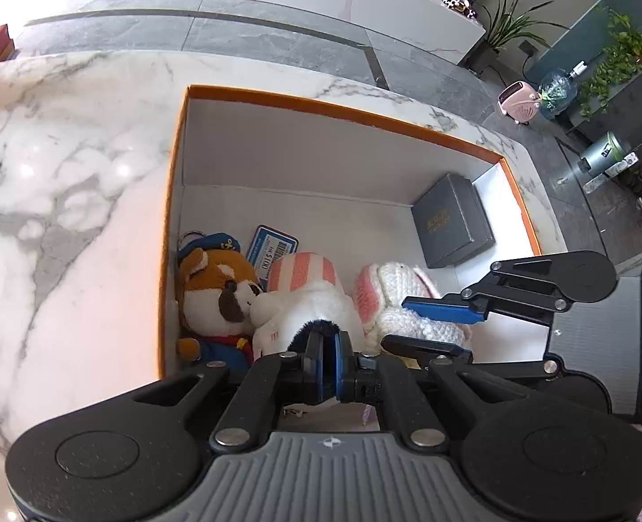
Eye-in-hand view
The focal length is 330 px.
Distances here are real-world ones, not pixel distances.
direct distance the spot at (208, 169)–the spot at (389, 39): 1.623 m
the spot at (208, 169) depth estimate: 0.260 m
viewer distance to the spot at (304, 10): 1.245 m
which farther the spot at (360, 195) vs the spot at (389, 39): The spot at (389, 39)
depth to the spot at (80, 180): 0.242 m
